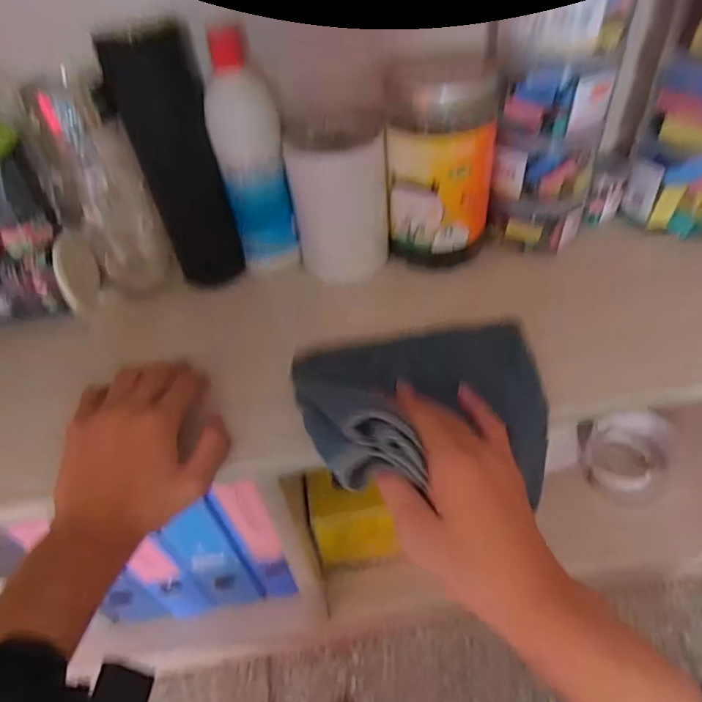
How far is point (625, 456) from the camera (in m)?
0.699
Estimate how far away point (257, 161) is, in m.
0.441
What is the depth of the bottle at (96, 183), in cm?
46.2
